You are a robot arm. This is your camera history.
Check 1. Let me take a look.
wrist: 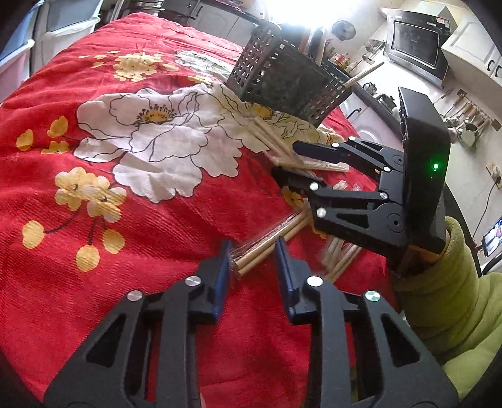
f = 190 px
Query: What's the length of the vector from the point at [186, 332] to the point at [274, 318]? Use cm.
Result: ~6.6 cm
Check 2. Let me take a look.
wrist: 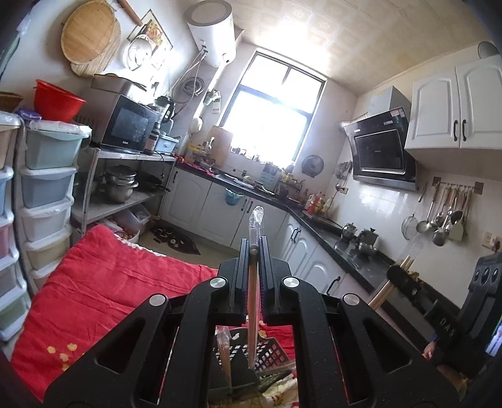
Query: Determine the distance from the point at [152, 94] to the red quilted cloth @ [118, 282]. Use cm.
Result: ~162.6 cm
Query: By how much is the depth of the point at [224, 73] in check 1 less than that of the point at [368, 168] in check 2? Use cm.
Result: 125.8 cm
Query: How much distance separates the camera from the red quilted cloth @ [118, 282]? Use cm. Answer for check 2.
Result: ~35.5 cm
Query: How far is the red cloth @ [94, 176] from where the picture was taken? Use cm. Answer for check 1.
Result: ~8.6 cm
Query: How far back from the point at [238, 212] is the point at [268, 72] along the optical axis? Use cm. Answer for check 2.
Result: ~41.1 cm
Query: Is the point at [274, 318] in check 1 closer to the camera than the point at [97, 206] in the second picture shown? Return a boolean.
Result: True
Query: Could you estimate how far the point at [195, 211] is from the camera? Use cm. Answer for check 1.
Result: ~11.5 cm
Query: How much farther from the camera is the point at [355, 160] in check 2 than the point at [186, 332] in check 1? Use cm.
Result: 166.7 cm
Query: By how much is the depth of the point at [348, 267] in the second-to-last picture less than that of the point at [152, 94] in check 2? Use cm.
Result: 121.7 cm
